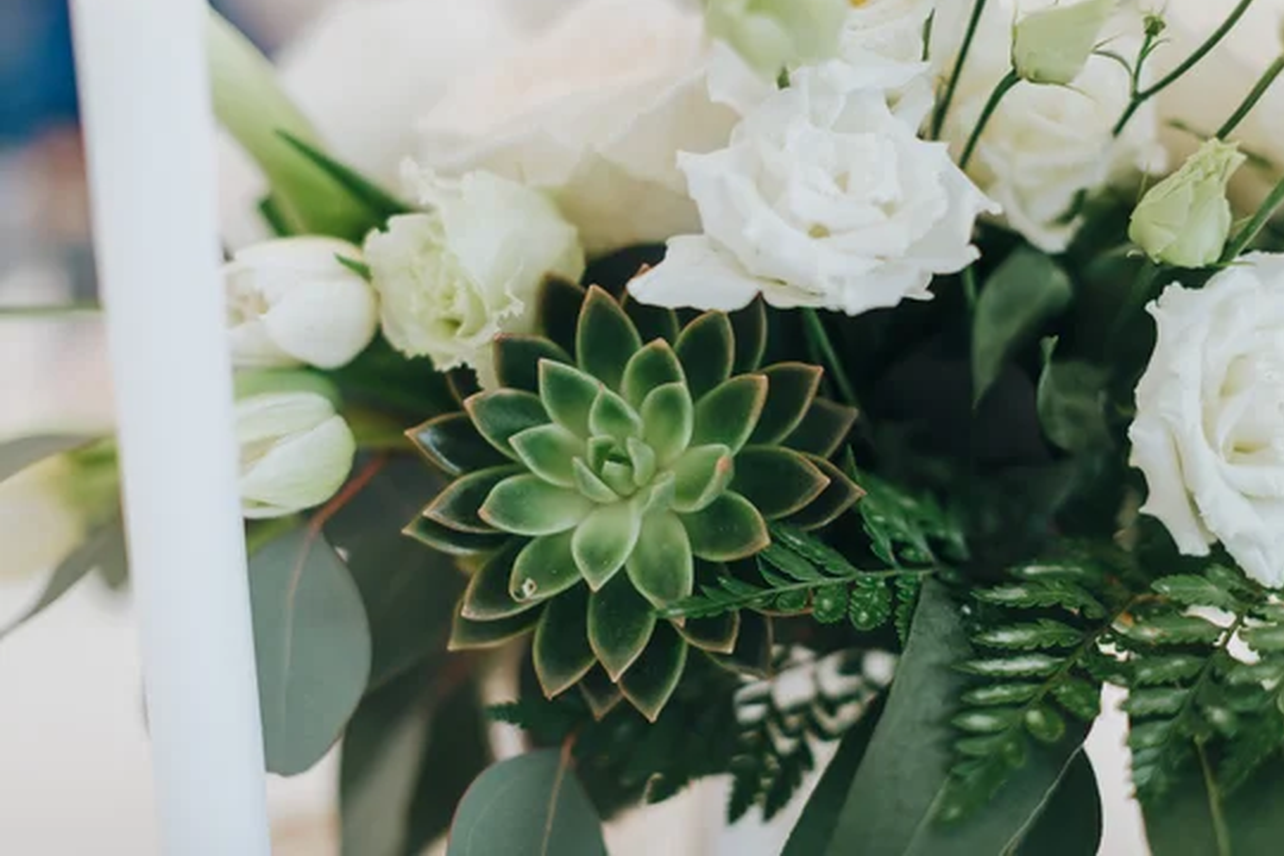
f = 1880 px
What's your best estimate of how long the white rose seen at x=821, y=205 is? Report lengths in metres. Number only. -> 0.075
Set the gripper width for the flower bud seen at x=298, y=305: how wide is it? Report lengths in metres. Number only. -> 0.037
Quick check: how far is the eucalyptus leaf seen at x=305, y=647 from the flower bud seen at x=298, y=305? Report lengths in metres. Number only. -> 0.086
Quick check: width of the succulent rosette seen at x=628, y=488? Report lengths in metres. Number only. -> 0.102
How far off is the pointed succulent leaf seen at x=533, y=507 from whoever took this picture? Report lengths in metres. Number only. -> 0.433
